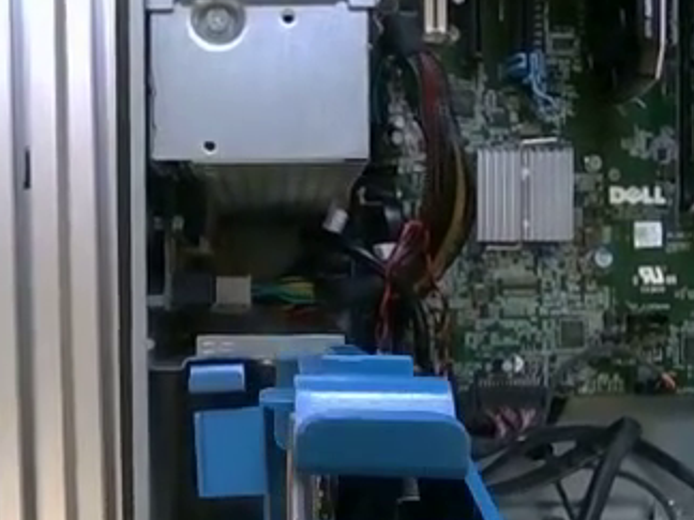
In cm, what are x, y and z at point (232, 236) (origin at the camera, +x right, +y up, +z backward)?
(-5.3, 1.0, -38.8)

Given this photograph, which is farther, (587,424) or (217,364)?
(587,424)

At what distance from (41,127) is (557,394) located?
0.900 ft

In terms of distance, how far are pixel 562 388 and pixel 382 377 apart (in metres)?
0.308

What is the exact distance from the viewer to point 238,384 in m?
0.248

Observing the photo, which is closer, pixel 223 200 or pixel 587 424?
pixel 223 200

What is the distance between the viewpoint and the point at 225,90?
0.809 feet

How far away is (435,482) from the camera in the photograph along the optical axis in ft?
0.349

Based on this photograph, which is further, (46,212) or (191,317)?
(46,212)

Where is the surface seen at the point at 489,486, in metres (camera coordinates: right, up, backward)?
(0.064, -0.103, -0.381)

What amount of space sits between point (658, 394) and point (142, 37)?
0.285 meters

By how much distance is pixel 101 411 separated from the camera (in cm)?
39.4

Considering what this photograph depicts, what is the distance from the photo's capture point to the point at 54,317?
39.4cm

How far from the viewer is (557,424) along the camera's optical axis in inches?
15.97

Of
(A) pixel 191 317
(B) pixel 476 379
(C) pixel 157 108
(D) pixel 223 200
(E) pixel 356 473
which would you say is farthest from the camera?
(B) pixel 476 379

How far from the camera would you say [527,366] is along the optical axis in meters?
0.398

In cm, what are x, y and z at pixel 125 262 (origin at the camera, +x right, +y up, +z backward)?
(-6.3, -0.1, -23.8)

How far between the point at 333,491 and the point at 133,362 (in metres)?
0.146

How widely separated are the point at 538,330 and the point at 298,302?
0.423ft

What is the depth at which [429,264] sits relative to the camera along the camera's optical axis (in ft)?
1.095

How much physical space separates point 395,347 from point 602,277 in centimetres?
11.9

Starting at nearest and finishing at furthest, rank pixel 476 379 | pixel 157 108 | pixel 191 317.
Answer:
pixel 157 108, pixel 191 317, pixel 476 379

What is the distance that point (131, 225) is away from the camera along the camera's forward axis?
0.236 metres
